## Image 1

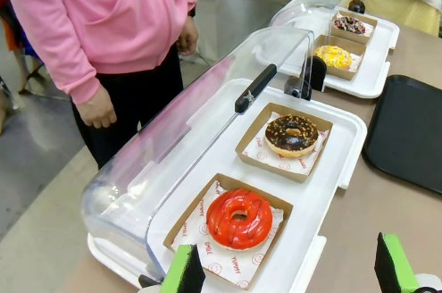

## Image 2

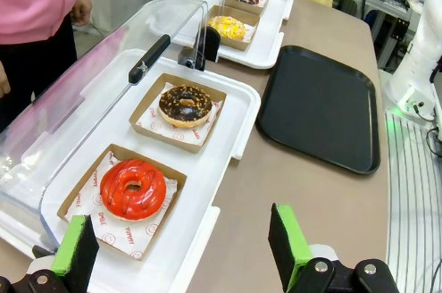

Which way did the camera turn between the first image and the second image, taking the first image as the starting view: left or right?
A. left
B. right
B
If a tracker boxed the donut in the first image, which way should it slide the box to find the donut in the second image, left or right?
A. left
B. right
A
